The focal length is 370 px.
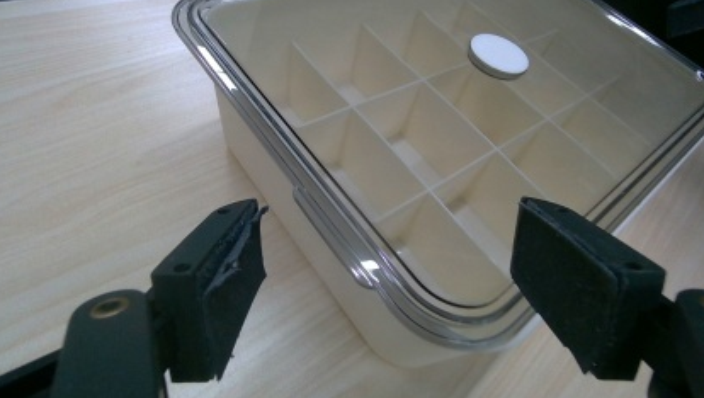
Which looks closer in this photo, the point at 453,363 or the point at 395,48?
the point at 453,363

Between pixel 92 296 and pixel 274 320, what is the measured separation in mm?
83

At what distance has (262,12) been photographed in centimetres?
19.6

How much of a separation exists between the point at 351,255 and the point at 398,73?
0.160 m

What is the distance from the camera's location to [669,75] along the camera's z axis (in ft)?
0.840

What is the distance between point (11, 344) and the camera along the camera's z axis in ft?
0.493

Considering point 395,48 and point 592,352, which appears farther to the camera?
point 395,48

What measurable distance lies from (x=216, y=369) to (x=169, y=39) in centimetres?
27.2

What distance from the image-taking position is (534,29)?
31.7cm

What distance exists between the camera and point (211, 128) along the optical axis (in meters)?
0.233

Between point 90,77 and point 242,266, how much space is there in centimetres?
22.7

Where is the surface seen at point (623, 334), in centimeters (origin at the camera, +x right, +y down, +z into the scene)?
(4.9, 2.4, 6.6)

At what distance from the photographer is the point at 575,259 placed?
0.244 feet

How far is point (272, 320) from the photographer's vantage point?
0.584ft

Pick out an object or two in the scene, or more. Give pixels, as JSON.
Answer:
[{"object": "clear lid", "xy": [468, 136]}]

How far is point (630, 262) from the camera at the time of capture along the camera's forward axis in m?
0.066

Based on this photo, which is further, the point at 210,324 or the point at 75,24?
the point at 75,24

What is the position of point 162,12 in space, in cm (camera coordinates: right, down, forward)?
(-14.8, -14.5, 28.3)
